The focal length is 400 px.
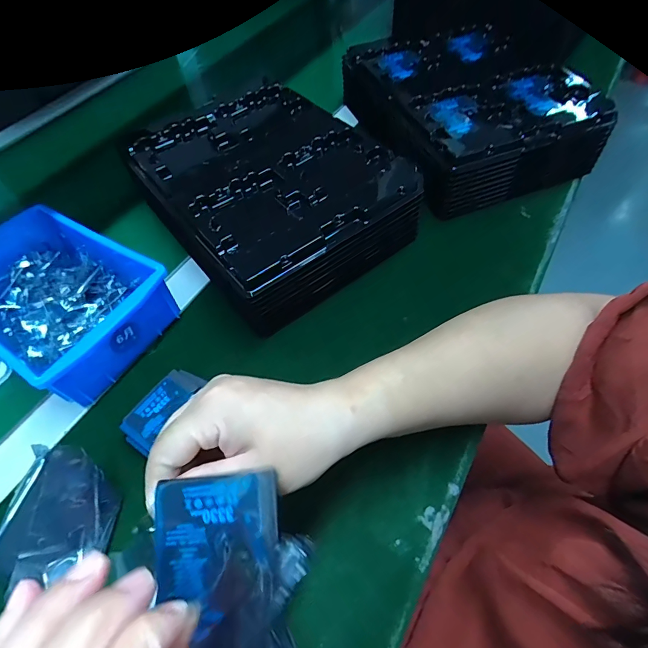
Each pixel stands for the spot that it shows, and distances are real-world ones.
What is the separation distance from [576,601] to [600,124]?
443 mm

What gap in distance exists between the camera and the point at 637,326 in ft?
0.798

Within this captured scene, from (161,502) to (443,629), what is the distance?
252 mm

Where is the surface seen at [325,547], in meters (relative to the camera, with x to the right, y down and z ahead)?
(0.001, 0.154, 0.274)

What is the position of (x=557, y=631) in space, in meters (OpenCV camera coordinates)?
(0.122, 0.161, 0.208)

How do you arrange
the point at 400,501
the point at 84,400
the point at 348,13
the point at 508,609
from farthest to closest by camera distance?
the point at 348,13
the point at 84,400
the point at 400,501
the point at 508,609

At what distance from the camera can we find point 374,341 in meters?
0.382

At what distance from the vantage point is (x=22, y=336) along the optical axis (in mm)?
360

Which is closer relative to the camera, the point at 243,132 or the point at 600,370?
the point at 600,370

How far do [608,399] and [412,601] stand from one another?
176mm

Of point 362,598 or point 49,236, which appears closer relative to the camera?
point 362,598

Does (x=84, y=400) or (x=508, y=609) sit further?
(x=84, y=400)

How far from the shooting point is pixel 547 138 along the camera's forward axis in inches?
17.08

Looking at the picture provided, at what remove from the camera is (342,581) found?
0.864ft

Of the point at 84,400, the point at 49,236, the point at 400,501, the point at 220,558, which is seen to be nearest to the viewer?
the point at 220,558

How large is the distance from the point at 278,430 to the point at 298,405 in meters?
0.017

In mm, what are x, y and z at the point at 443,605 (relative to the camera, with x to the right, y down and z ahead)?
(95, 224, 316)

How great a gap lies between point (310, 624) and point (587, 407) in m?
0.224

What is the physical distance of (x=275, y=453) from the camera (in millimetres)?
192

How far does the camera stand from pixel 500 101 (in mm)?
439

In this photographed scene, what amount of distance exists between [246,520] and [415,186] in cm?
32.6

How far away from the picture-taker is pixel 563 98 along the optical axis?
0.458 metres

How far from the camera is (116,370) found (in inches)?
13.83
